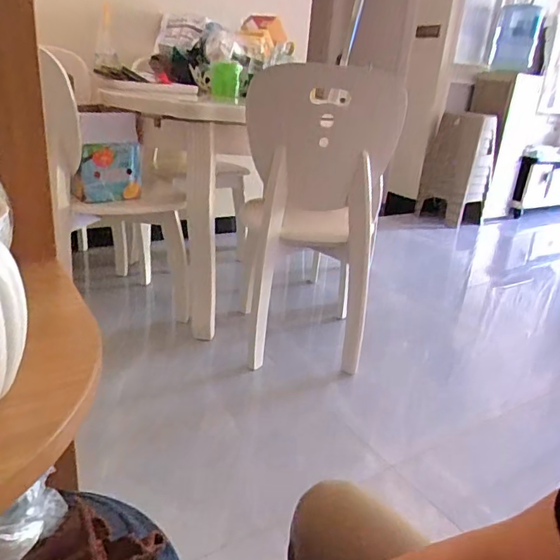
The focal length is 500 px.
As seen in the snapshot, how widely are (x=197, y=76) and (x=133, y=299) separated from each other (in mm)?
958

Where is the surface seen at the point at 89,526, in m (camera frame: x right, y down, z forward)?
(-0.143, 0.184, 0.372)

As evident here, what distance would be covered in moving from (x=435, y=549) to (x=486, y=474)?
3.225 ft

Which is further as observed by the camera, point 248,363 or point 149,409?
point 248,363

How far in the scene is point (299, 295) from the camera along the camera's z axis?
236.6 centimetres

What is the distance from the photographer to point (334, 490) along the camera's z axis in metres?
0.53

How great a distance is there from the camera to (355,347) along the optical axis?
159.2cm

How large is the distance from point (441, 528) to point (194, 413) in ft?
2.10

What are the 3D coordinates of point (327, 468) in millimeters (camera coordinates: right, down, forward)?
(115, 452, 1196)

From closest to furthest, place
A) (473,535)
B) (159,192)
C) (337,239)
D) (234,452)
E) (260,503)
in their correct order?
(473,535), (260,503), (234,452), (337,239), (159,192)

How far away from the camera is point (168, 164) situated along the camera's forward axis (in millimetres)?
2031

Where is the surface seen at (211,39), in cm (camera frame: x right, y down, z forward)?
(-26.4, -92.4, 191.5)

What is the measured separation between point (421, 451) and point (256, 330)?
0.74 m

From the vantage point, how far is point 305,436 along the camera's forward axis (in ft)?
4.25

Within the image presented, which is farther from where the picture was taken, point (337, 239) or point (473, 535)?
point (337, 239)

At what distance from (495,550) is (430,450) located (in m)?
1.00

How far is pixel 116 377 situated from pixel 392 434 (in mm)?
766

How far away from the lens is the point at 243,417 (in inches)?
52.13

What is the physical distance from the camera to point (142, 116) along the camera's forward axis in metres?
1.54

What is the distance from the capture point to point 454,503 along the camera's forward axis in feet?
3.77

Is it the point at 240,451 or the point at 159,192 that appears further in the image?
the point at 159,192

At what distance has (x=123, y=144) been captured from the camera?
62.68 inches

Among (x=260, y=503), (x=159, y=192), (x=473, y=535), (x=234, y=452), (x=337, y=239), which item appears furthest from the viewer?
(x=159, y=192)
